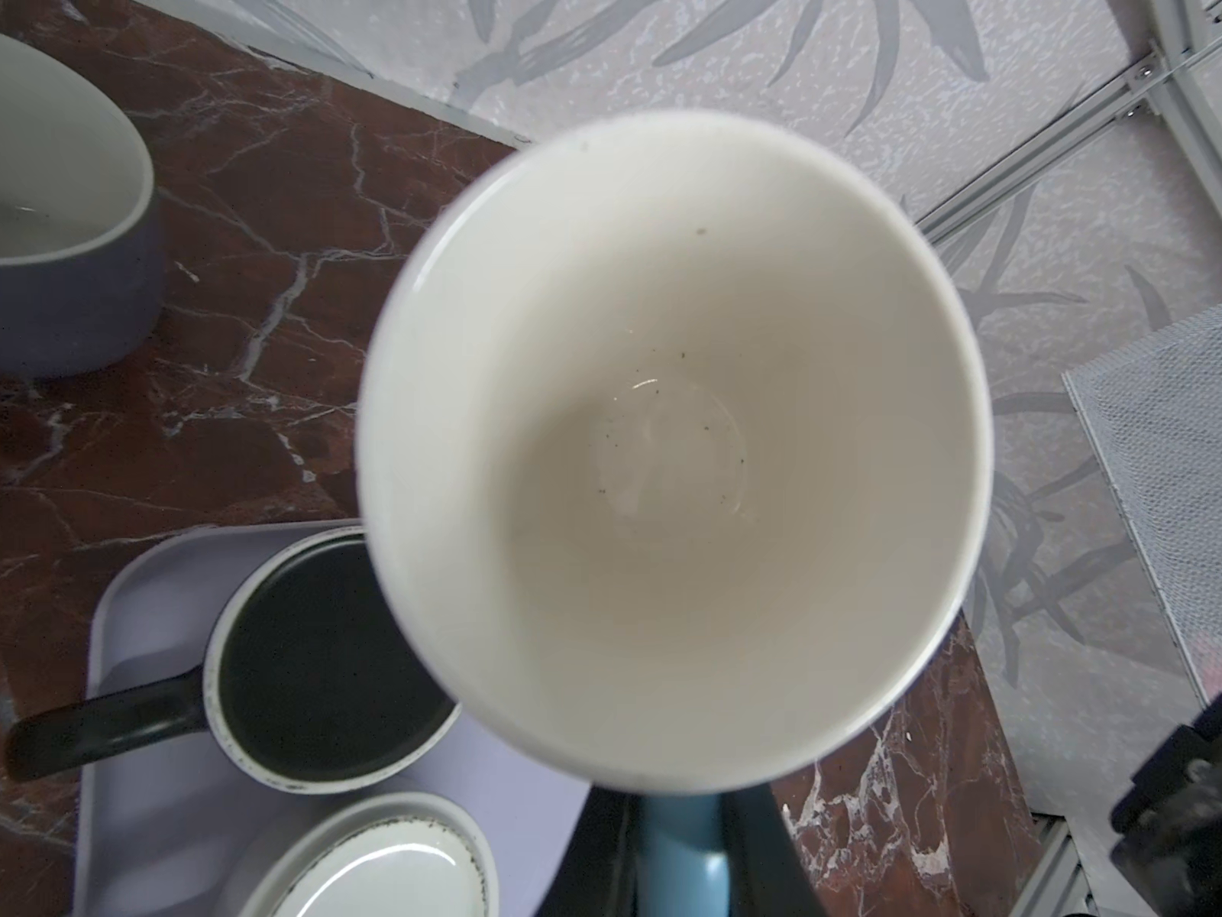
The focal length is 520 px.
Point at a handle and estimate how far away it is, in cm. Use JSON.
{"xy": [118, 711], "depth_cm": 14.6}
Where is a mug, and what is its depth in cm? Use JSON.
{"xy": [312, 692], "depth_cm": 16.3}
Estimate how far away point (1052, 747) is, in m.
0.648
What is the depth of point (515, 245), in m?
0.073
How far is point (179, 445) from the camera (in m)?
0.237
